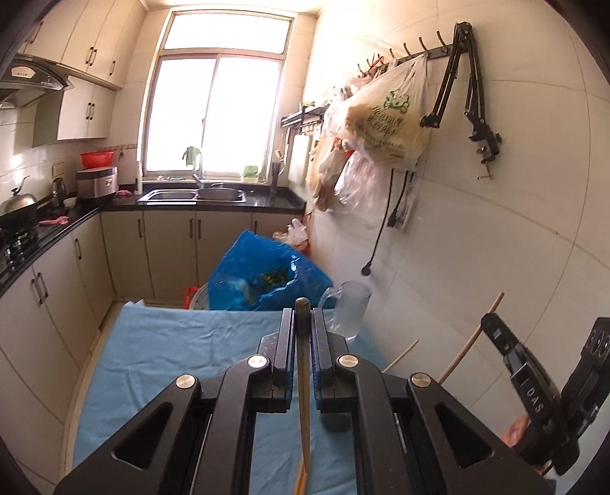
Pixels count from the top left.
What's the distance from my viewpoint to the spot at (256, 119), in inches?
68.4 in
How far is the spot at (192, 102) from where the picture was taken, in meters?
1.516 m
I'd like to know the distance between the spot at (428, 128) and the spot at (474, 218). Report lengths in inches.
10.8 in
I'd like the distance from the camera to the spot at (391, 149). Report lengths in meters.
0.521 m
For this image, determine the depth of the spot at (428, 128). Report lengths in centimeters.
49.9 cm
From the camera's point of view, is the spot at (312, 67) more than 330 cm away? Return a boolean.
false
